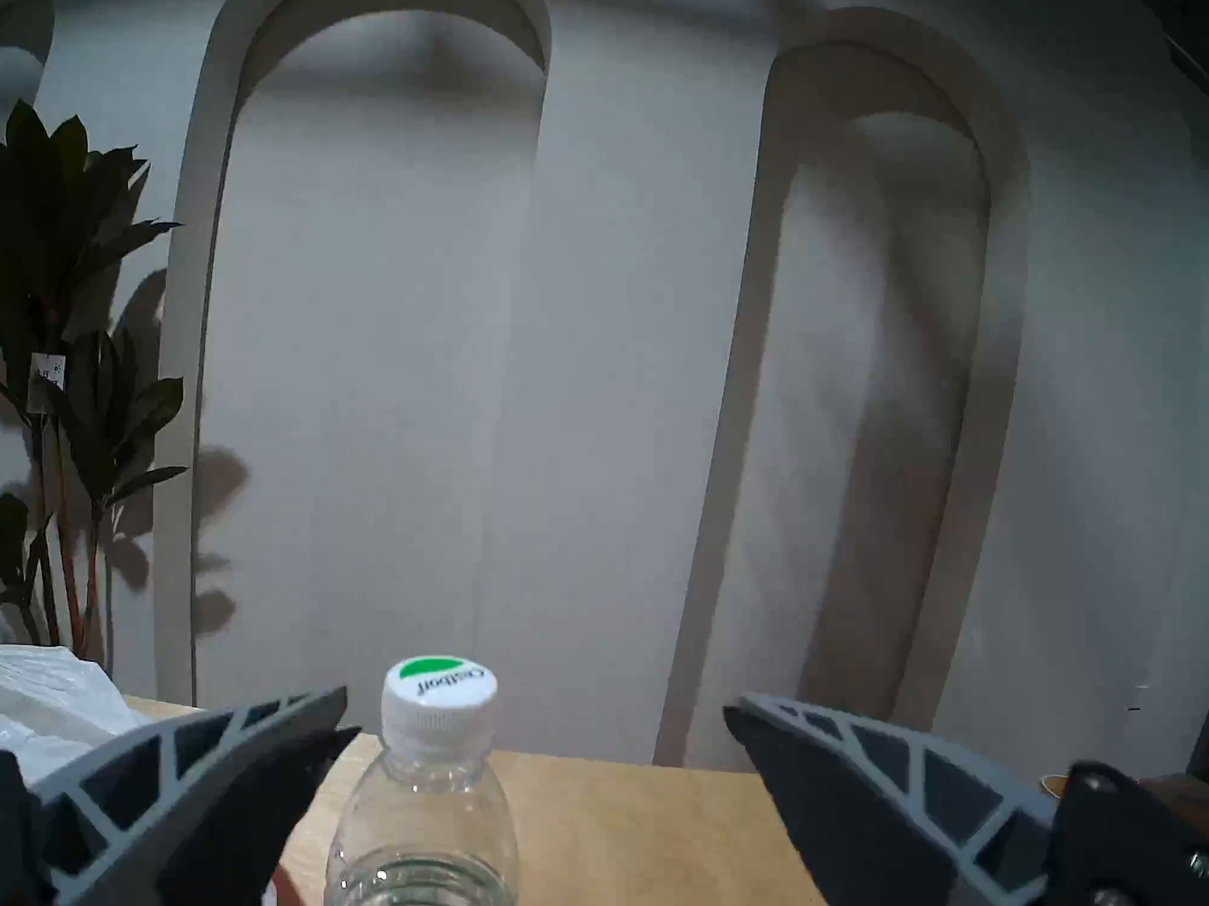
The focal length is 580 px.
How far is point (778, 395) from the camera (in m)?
1.55
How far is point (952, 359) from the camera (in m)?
1.56
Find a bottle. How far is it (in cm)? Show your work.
Position in the image: (424, 848)
Edges: (325, 891), (515, 891)
Apparent span = 515 - 325 = 190 px
Real span: about 5.6 cm
Distance from the camera = focal length * real span / apparent span = 580 * 5.6 / 190 = 17.1 cm
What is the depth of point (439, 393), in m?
1.49
